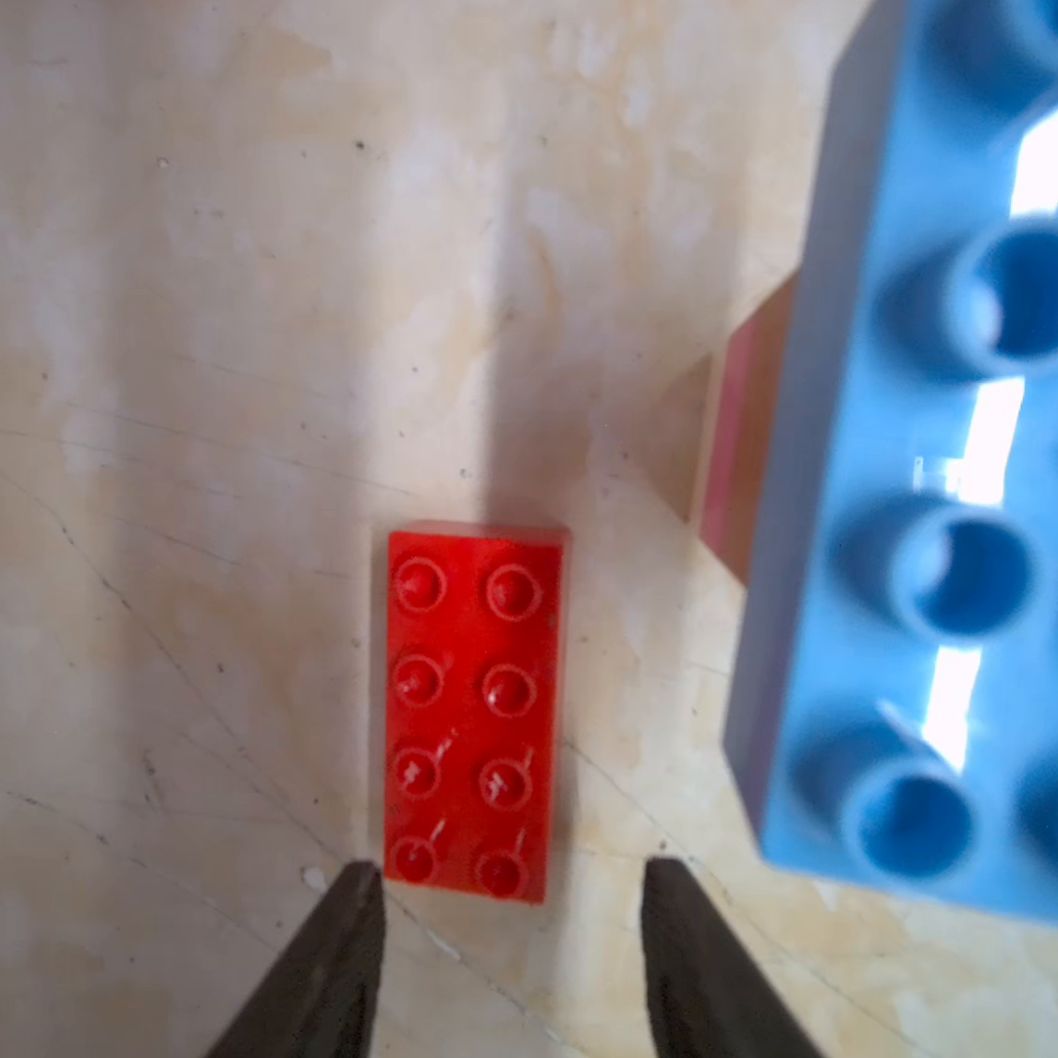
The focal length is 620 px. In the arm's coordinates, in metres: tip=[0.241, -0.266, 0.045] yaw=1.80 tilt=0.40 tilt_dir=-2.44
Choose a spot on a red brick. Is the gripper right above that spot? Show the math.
Red brick: at (465, 714)
Going straight down, the gripper lands at: (527, 826)
Error right in the picture: about -0.012 m
Error up in the picture: about 0.019 m
Picture right, in the arm's axes = (cos(yaw), sin(yaw)) = (cos(1.80), sin(1.80)) = (-0.227, 0.974)
Picture up, in the arm's axes = (-sin(yaw), cos(yaw)) = (-0.974, -0.227)
Move = error right * picture right + error up * picture up = -0.012 * (-0.227, 0.974) + 0.019 * (-0.974, -0.227) = (-0.016, -0.016) m
New position = tip + move = (0.241, -0.266) + (-0.016, -0.016) = (0.225, -0.282) m
Distance to move = sqrt((-0.016)^2 + (-0.016)^2) = 0.023 m
Lined up (within 0.02 m)? 0.023 >= 0.02, so no
